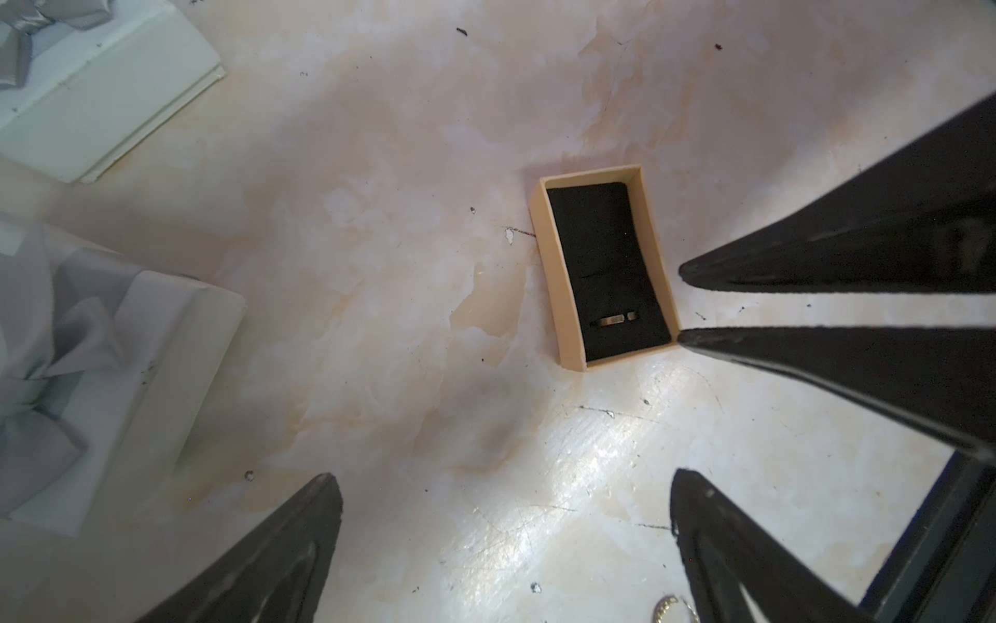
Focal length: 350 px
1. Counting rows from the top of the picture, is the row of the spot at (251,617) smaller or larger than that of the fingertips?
Larger.
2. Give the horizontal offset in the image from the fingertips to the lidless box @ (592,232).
Right by 4.1 cm.
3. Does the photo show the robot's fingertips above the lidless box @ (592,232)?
No.
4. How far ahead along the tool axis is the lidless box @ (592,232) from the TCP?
9.1 cm.
